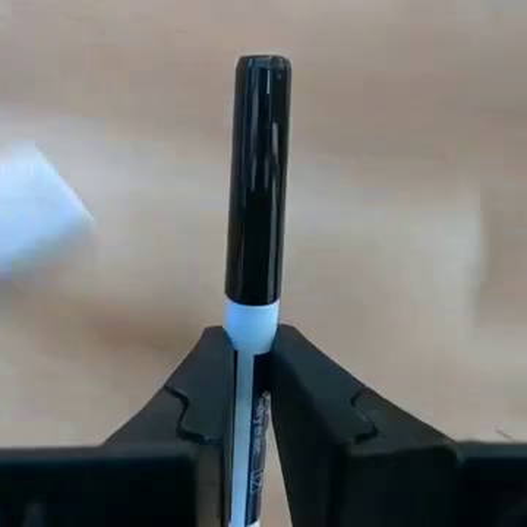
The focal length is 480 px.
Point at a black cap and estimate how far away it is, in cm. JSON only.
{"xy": [262, 70], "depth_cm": 8.1}
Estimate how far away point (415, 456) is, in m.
0.042
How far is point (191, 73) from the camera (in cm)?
12.2
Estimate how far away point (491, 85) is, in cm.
12.7
